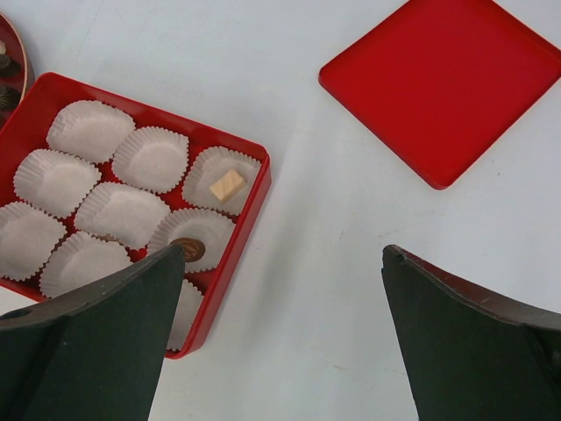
**Sliding the red square lid straight sideways out of the frame, which way is the shorter trip, left or right?
[a] left [b] right**
[b] right

**With scissors working up from the picture's bottom, which of the tan cube at column 224, row 189 or the red square lid do they reach first?
[a] the red square lid [b] the tan cube**
[b] the tan cube

**After a quarter turn counterclockwise, is the tan cube at column 224, row 189 above or below the red square lid?
[a] above [b] below**
[b] below

**If the tan cube at column 224, row 189 were moved across to the opposite side of the gripper, which way would it go in the image, left or right?
[a] left [b] right**
[b] right

**If the red box at column 53, row 91 were pushed to the right in the image, would it end up nearer the photo's centre?
[a] yes [b] no**
[a] yes

**For the part of the red box at column 53, row 91 to be kept by the crop, which half of the frame should be trimmed off, right or left?
[a] right [b] left**
[a] right

